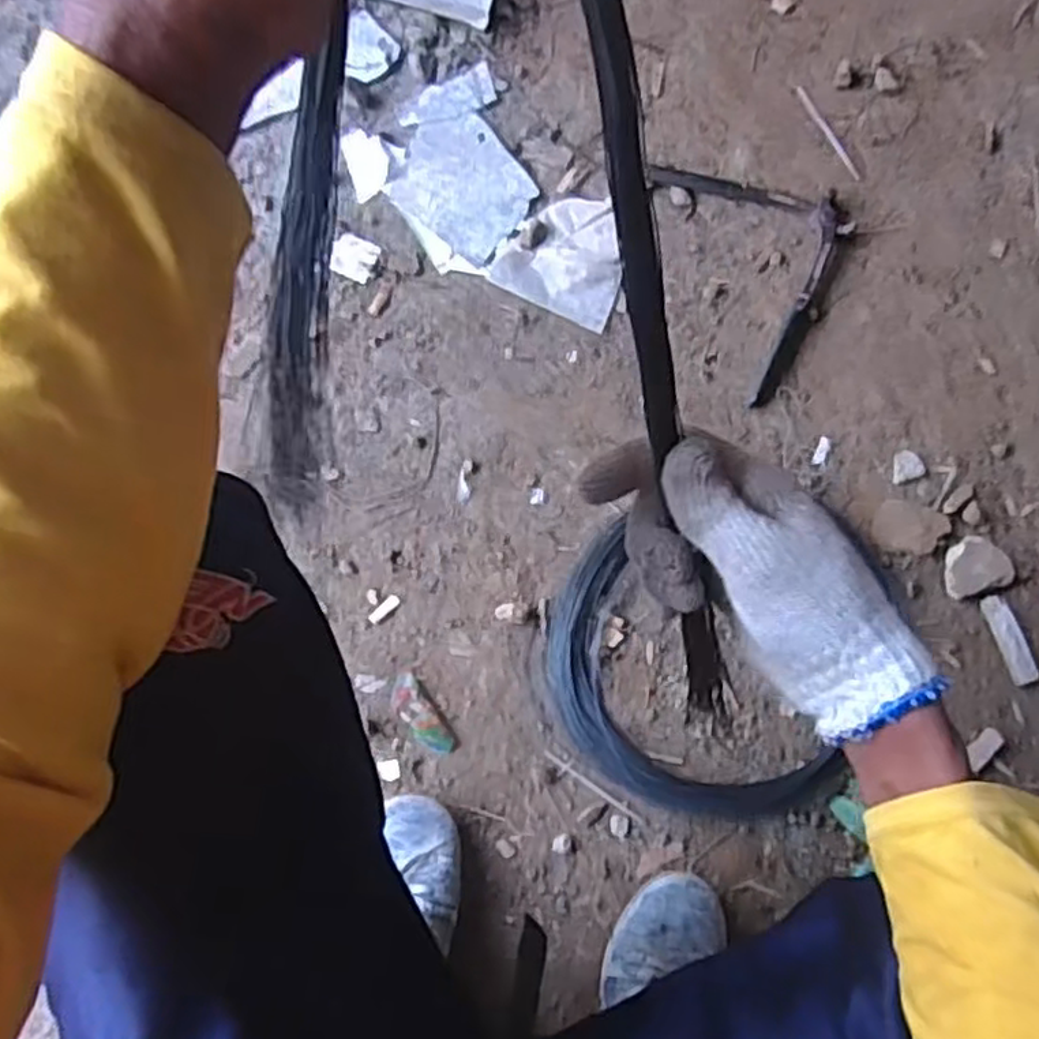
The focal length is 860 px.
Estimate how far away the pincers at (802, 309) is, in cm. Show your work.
Endpoints: (654, 166), (761, 409)
Real size: about 25.0 cm
Size in pixels = sqrt((761 - 654)^2 + (409 - 166)^2) = 266 px
Distance from the camera = focal length * real size / size in pixels = 860 * 25.0 / 266 = 80.8 cm
